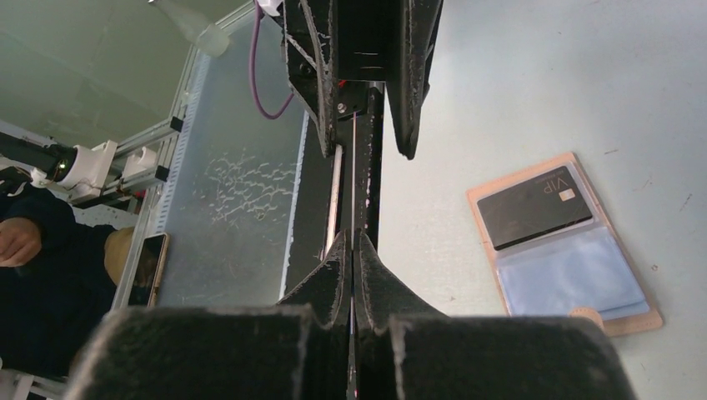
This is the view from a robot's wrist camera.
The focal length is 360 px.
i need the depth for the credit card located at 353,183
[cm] ~46.8 centimetres
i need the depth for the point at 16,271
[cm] ~78.4 centimetres
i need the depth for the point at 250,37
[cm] ~77.9 centimetres
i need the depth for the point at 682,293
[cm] ~26.0 centimetres
